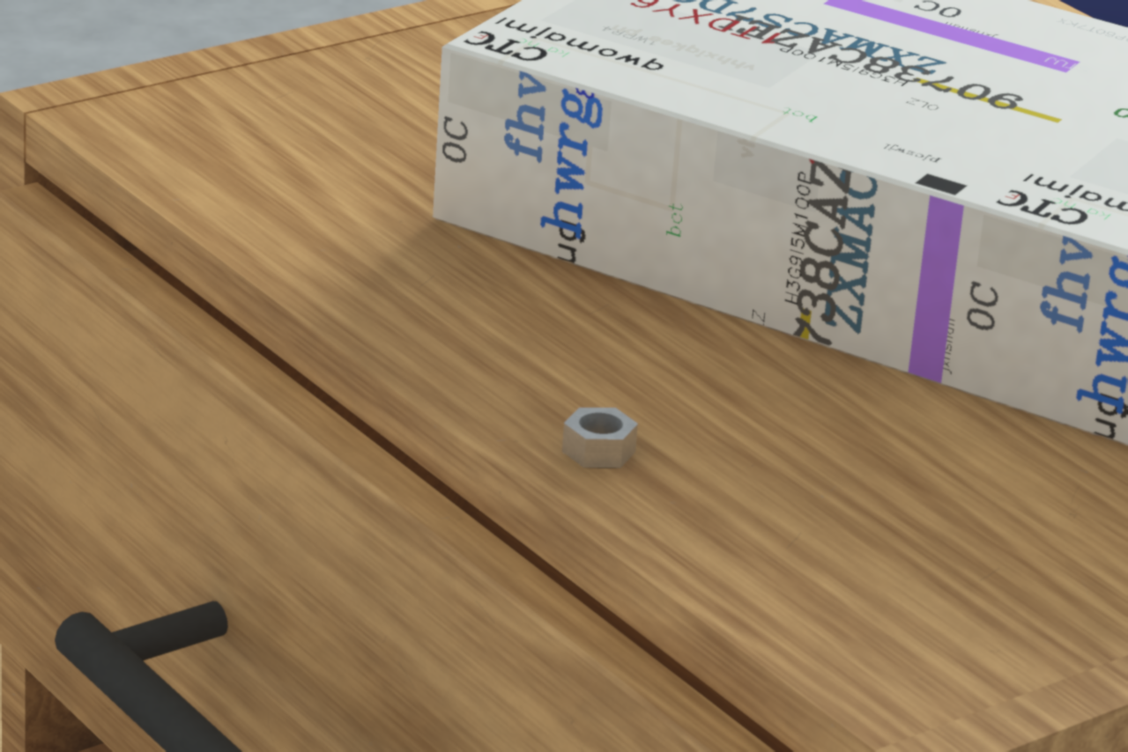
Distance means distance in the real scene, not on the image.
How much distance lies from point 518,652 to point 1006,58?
0.633ft

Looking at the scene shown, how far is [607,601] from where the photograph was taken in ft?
2.39

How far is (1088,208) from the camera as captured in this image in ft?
2.54

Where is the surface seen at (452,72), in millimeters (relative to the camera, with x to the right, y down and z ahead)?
(-24, -66, 828)

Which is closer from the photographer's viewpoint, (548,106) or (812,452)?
(812,452)

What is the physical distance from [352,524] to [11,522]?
16.1 cm

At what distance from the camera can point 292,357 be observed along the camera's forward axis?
0.81 meters

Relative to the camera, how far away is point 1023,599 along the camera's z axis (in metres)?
0.72

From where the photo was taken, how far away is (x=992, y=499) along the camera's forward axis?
29.61 inches

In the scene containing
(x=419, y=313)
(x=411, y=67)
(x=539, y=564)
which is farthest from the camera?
(x=539, y=564)

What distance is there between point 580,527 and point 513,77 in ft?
0.42

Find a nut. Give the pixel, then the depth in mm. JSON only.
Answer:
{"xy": [599, 438], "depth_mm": 750}

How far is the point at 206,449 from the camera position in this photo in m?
0.82

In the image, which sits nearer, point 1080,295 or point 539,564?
point 1080,295

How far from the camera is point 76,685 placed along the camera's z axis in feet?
2.97

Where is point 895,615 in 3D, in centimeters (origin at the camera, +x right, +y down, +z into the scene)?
(6.2, 4.5, 71.1)

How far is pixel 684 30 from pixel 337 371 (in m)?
0.12

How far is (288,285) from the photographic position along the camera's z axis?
81.4 cm
